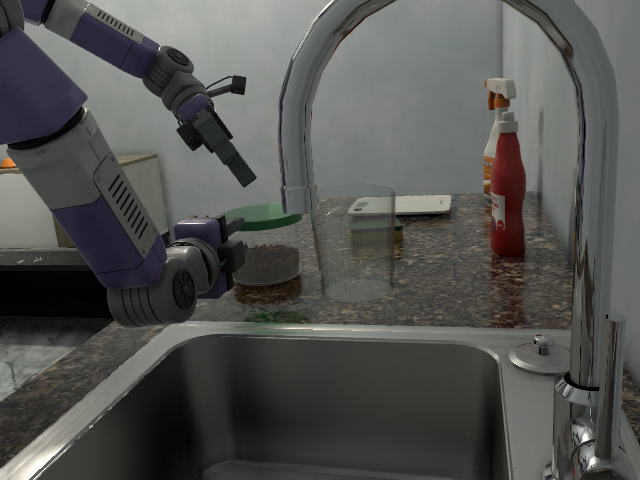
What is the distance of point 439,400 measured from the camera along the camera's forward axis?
26.57 inches

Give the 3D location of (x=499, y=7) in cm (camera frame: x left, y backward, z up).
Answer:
(-79.8, -262.3, 103.4)

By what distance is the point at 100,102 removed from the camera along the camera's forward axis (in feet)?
10.536

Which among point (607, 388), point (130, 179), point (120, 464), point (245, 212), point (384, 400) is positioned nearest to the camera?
point (607, 388)

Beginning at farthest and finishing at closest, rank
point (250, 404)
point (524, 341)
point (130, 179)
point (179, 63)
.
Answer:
point (130, 179)
point (179, 63)
point (250, 404)
point (524, 341)

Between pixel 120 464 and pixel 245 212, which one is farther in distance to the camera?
pixel 245 212

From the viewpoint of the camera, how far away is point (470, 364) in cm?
65.2

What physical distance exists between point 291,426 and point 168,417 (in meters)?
0.150

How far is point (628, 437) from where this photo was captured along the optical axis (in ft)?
1.519

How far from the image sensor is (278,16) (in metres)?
2.862

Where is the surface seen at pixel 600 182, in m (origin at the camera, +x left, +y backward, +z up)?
(-0.167, -0.351, 0.034)

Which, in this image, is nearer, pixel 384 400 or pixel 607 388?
pixel 607 388

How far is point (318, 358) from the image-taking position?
701 millimetres

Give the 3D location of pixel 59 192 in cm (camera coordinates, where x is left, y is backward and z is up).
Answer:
(22.0, -49.8, 4.0)

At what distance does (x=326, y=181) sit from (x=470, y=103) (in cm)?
79.8

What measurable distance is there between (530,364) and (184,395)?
401 mm

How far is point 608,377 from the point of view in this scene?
0.323 meters

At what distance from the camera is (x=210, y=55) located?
2.995m

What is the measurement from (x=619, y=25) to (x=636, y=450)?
40.7cm

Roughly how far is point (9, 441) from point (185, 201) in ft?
9.124

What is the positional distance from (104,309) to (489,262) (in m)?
2.682

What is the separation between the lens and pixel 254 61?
9.676ft

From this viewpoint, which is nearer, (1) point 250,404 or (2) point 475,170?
(1) point 250,404
